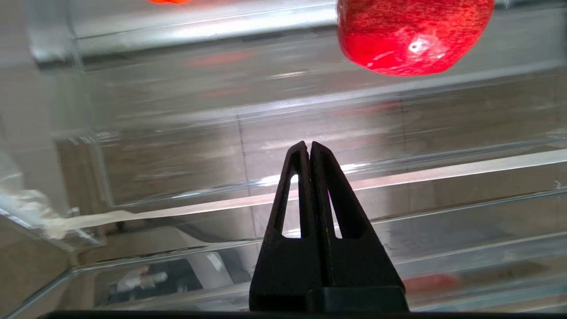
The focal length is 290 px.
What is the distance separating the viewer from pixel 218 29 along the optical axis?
25.4cm

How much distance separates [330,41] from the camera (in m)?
0.263

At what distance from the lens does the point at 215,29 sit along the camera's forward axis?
25.4 centimetres

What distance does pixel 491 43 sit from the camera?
0.915ft

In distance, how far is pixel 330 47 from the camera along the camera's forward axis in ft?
0.866

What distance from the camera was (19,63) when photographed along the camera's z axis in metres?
0.250

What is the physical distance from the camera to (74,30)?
23.2 cm
